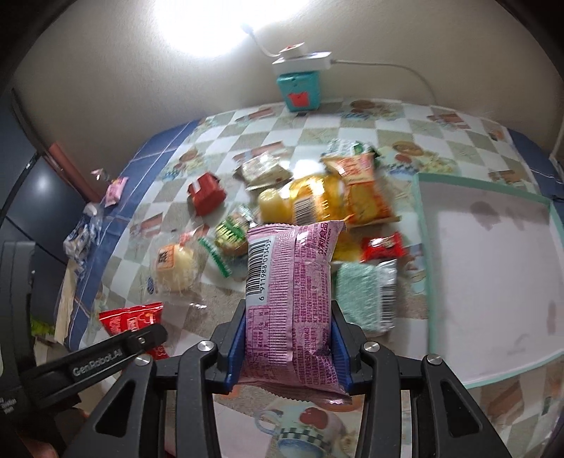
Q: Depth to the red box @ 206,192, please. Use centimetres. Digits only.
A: 28.1
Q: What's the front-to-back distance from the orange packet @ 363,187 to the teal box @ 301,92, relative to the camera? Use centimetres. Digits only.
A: 14.4
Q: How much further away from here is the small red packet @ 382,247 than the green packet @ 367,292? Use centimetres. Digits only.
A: 2.9
